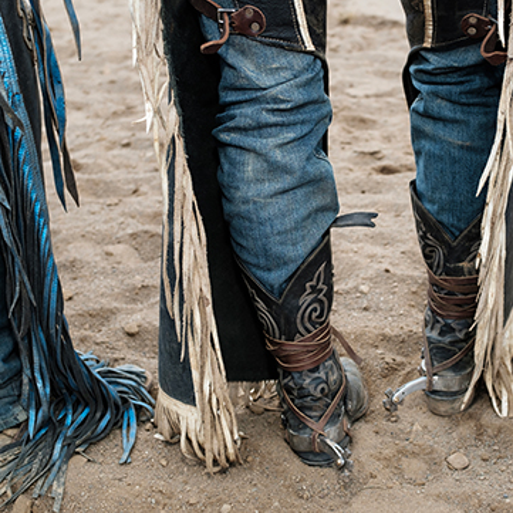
real distance the blue denim jeans at pixel (297,159) to the cowboy boot at pixel (448,307)	34 cm.
estimated 3D distance, the spot at pixel (243,14) to the spot at pixel (336,404)	54 cm.
the spot at pixel (427,203) → the spot at pixel (427,101) length	15 cm.
distance from camera to the blue denim jeans at pixel (297,159)	129 cm.
the cowboy boot at pixel (448,307) camera depth	147 cm.
distant one of the spot at pixel (427,203), the spot at pixel (243,14)	The spot at pixel (427,203).
camera-to-spot at pixel (427,101) distance	139 cm.
the spot at pixel (336,404) camera distance	141 cm.
